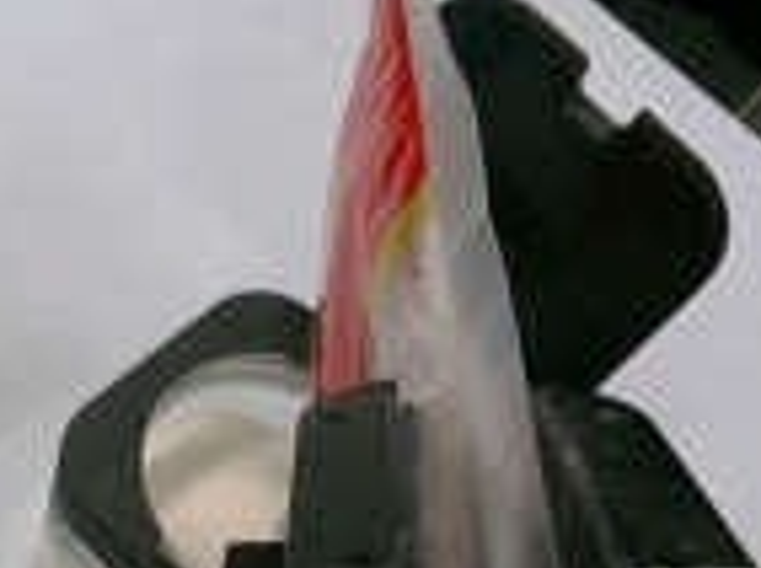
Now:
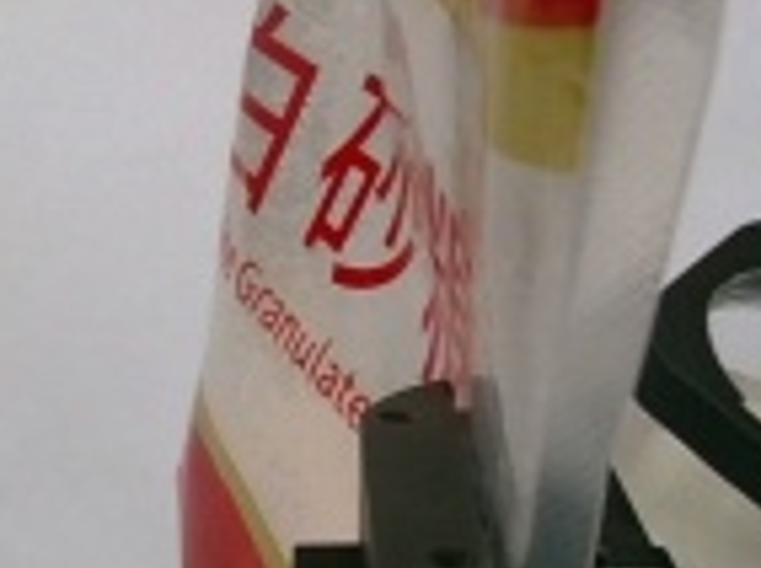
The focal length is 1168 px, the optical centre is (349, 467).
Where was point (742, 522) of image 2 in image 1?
out of view
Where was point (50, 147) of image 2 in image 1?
out of view
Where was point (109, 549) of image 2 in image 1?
out of view
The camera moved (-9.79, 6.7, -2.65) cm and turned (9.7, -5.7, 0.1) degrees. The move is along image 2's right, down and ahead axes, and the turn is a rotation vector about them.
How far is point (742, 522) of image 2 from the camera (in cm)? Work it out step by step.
Match in image 1: out of view, so can't triangulate
Estimated depth ≈ 26.1 cm
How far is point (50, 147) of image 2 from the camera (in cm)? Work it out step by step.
Match in image 1: out of view, so can't triangulate
Estimated depth ≈ 36.2 cm
